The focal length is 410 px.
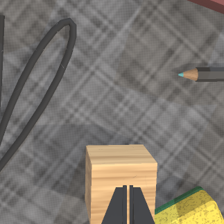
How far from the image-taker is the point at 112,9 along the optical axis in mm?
255

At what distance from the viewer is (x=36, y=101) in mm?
260

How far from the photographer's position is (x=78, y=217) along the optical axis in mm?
281

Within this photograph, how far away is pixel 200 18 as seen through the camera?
0.264 metres

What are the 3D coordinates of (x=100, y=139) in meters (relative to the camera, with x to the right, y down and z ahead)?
(-0.008, 0.018, 0.271)

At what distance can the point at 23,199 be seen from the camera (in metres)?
0.272

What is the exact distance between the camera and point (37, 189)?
27.2 cm

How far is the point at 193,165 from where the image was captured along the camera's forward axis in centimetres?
28.5

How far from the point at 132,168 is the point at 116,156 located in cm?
1.6

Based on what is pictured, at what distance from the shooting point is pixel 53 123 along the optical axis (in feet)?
0.867

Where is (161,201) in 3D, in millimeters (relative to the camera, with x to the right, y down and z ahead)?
(35, 63, 287)

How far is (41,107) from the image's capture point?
0.257 m

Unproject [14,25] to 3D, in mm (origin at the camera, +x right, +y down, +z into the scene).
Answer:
(-59, -52, 249)

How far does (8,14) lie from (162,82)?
10.5cm
